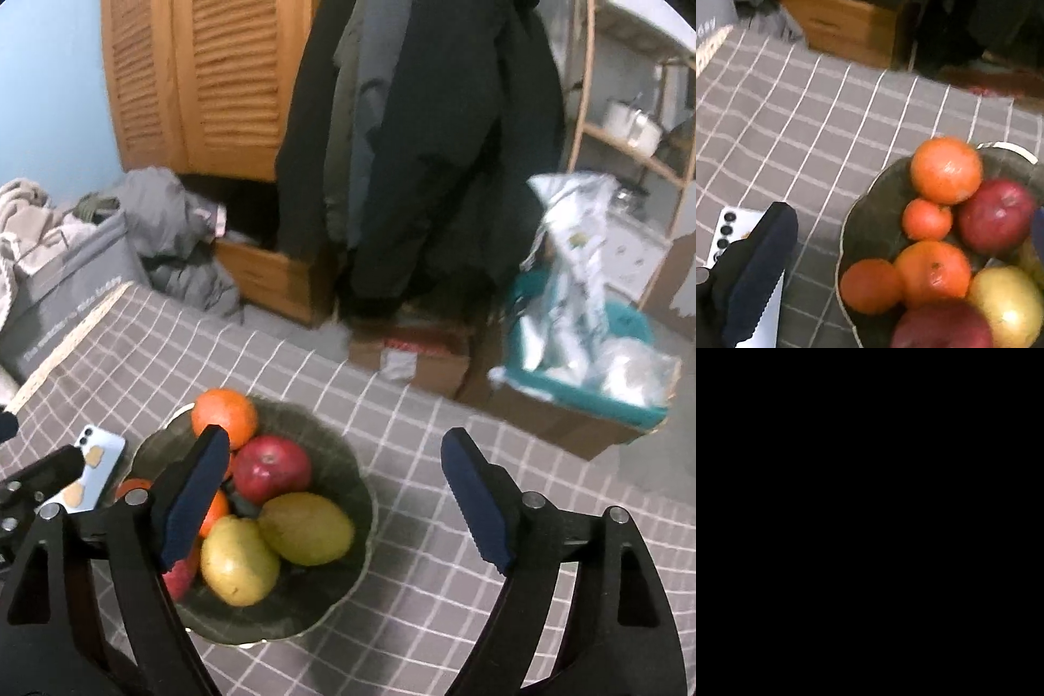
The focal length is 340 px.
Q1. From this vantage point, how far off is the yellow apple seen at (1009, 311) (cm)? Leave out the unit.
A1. 22.5

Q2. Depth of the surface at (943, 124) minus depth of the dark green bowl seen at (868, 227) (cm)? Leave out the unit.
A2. 7.5

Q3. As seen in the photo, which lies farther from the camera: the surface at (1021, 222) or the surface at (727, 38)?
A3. surface at (727, 38)

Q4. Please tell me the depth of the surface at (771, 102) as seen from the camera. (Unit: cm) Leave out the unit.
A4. 39.0

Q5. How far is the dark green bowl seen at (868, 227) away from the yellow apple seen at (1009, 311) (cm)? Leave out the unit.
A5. 13.8

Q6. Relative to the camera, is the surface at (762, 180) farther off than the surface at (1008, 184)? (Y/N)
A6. Y

